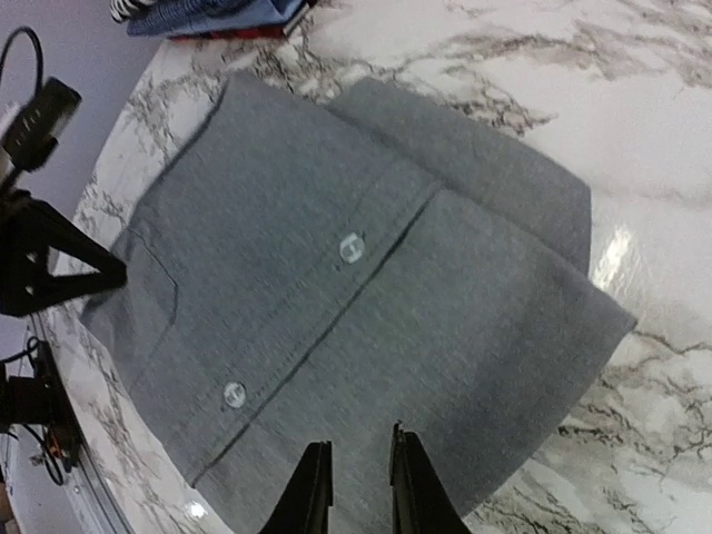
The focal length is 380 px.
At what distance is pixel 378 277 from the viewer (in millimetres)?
157

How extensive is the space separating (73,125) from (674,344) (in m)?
0.643

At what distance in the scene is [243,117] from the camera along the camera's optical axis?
0.214 meters

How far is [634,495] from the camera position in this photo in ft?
0.353

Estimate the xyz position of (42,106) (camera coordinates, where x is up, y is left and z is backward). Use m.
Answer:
(0.087, 0.168, -0.153)

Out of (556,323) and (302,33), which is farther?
(302,33)

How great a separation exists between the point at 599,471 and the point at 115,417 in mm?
370

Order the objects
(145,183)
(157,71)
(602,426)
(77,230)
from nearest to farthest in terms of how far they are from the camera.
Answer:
(602,426) < (77,230) < (145,183) < (157,71)

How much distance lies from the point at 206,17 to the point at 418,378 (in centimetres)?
33.2

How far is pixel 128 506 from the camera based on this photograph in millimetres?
263

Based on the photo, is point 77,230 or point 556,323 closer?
point 556,323

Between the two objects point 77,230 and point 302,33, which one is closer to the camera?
point 77,230

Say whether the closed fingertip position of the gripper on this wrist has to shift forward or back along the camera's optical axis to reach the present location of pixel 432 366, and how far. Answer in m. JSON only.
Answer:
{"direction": "forward", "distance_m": 0.050}

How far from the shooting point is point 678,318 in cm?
11.6

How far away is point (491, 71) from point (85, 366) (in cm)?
45.6

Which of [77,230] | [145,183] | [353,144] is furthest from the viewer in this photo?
[145,183]

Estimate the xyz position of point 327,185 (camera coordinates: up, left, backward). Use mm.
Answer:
(37, 9, -177)

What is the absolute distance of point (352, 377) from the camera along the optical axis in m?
0.154

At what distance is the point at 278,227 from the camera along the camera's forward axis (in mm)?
185

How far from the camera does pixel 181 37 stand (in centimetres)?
38.4

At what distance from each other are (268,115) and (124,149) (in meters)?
0.301

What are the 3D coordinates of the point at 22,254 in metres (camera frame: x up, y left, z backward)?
(0.006, 0.191, -0.170)

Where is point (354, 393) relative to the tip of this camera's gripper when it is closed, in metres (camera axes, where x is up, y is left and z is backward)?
(-0.002, -0.002, -0.059)

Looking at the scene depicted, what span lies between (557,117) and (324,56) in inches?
6.73

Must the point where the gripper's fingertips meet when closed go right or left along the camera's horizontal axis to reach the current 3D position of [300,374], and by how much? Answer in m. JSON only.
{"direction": "left", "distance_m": 0.021}

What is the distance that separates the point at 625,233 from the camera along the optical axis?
135 mm

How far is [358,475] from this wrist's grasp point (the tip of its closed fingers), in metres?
0.073
